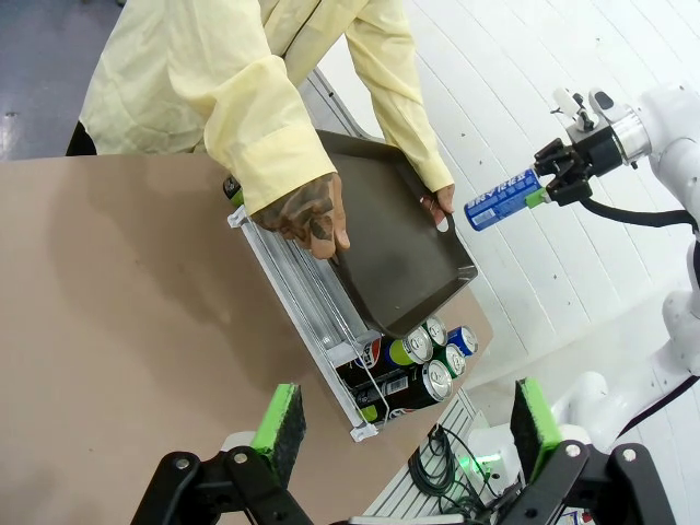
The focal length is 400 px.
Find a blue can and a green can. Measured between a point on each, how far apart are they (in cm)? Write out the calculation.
Blue can: pixel (499, 202), depth ~ 58.5 cm
Green can: pixel (451, 356), depth ~ 55.1 cm
Offset in the image plane ~ 24.5 cm
Depth offset = 58.5 - 55.1 = 3.4 cm
Distance = sqrt(offset in the image plane**2 + depth offset**2) = sqrt(24.5**2 + 3.4**2) = 24.7 cm
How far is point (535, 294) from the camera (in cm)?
185.0
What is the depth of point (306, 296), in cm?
60.2
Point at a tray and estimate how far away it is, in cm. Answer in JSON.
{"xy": [401, 268], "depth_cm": 57.9}
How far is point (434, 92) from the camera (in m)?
1.935
